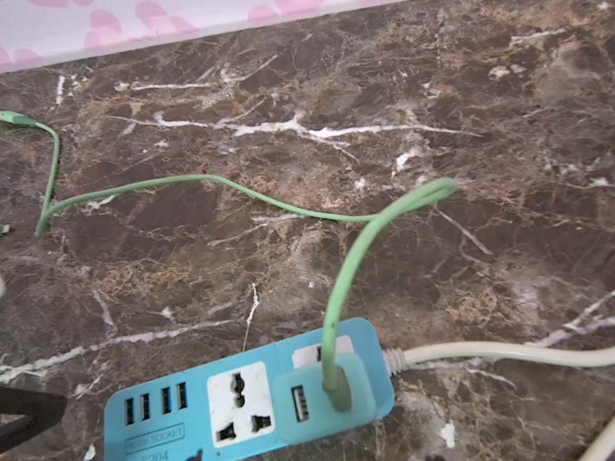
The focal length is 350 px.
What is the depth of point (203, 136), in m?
0.31
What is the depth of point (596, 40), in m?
0.28
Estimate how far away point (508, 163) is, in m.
0.25
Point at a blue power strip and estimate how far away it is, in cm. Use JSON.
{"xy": [162, 416], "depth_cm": 19.3}
